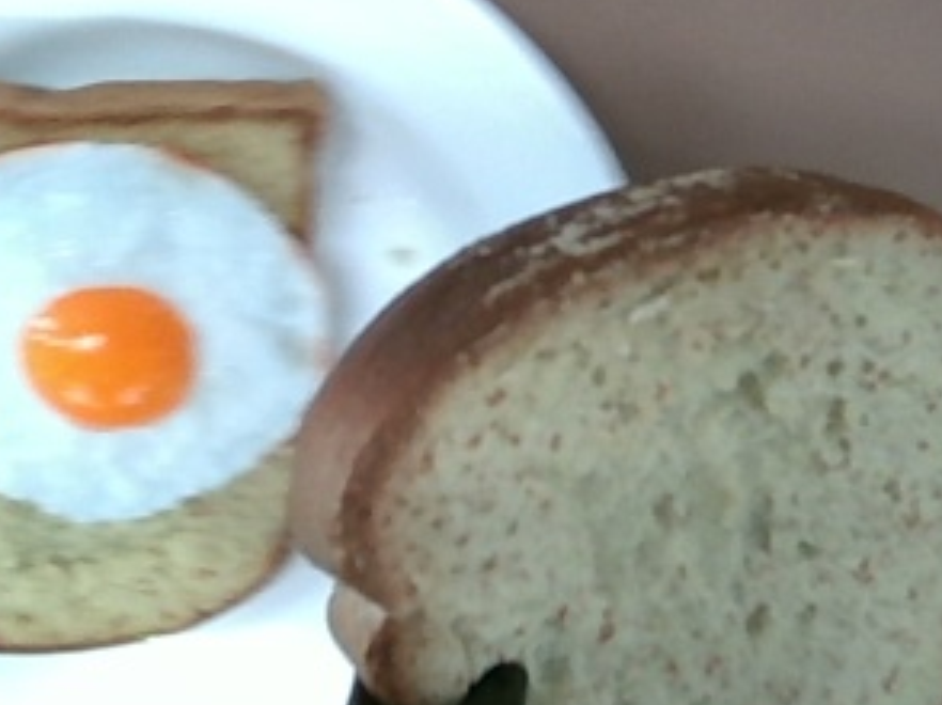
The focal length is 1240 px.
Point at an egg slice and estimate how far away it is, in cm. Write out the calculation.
Location: (59, 354)
Endpoints: (108, 145), (108, 517)
Span in the image = 517 − 145 = 372 px
Physical span ≈ 7.6 cm
Distance = focal length × physical span ÷ span in the image = 1240 × 7.6 ÷ 372 = 25.3 cm
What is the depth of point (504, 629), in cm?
14.5
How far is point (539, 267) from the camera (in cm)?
14.4
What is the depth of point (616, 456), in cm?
14.9
